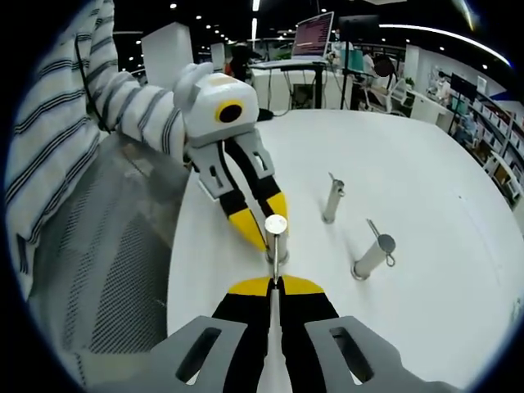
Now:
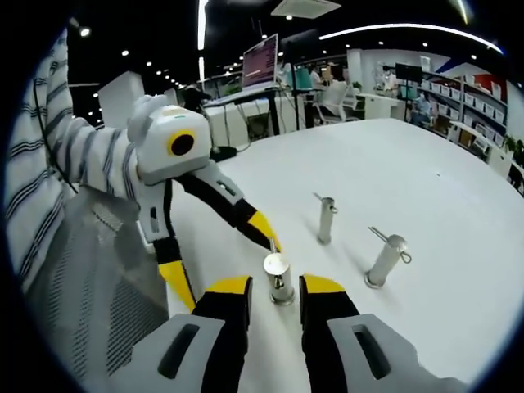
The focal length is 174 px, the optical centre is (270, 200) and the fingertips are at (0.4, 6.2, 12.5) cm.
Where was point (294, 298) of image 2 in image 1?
[287, 261]
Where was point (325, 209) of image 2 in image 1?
[334, 190]
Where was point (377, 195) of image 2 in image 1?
[390, 192]
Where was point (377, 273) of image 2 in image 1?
[363, 265]
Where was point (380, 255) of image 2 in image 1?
[370, 249]
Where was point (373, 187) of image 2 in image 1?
[390, 183]
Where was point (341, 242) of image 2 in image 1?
[342, 226]
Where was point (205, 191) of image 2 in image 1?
[240, 156]
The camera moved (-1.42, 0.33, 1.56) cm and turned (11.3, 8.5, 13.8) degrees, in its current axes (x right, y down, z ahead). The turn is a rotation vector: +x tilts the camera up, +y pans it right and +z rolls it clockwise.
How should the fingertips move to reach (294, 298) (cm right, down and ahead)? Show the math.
Match in image 1: (287, 261)
Lens distortion: too large to triangulate
Estimated depth ≈ 15.3 cm
Right of the camera ≈ 2.4 cm
Down from the camera ≈ 9.9 cm
Offset = (right, down, depth) − fingertips = (2.4, 9.9, 15.3) − (0.4, 6.2, 12.5) = (2.0, 3.7, 2.8) cm
Between the fingers? no
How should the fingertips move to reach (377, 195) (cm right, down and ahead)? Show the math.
Match in image 1: (390, 192)
Lens distortion: too large to triangulate
Estimated depth ≈ 26.0 cm
Right of the camera ≈ 18.4 cm
Down from the camera ≈ -0.8 cm
Offset = (right, down, depth) − fingertips = (18.4, -0.8, 26.0) − (0.4, 6.2, 12.5) = (18.0, -7.0, 13.5) cm
Between the fingers? no
